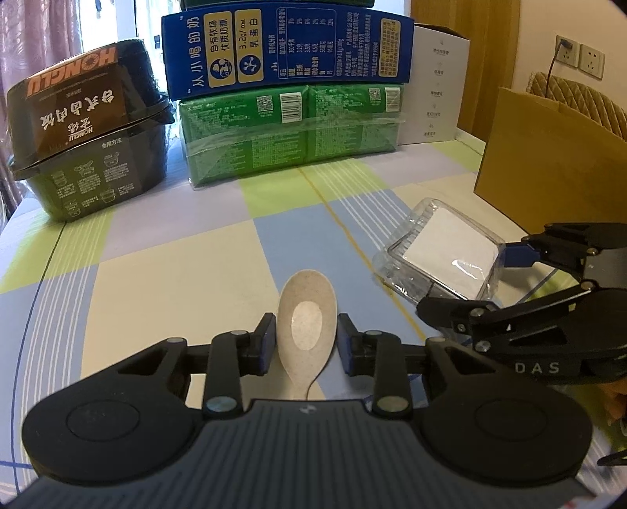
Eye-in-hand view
**How far does the camera sit from the beige spoon at (307, 327)?
A: 549 millimetres B: 292 millimetres C: 82 millimetres D: 155 millimetres**
D: 155 millimetres

**Guess how far the black food tub at (84, 129) is from the lens.
A: 197 millimetres B: 290 millimetres C: 425 millimetres D: 134 millimetres**
A: 197 millimetres

**Going by depth from the camera, is the blue carton at (288, 49) the nearer one relative to the checked bench at (157, 274)?
A: No B: Yes**
A: No

**Depth-wise, which is further back, the spot at pixel (123, 137) or the spot at pixel (350, 287)?
A: the spot at pixel (350, 287) B: the spot at pixel (123, 137)**
B: the spot at pixel (123, 137)

**What's the distance to the spot at pixel (507, 46) from the camera position?
A: 1101 millimetres B: 279 millimetres C: 554 millimetres D: 2189 millimetres**
C: 554 millimetres

**What depth would a depth sensor at the camera report for the spot at pixel (507, 329)?
A: 207 millimetres B: 111 millimetres**
B: 111 millimetres

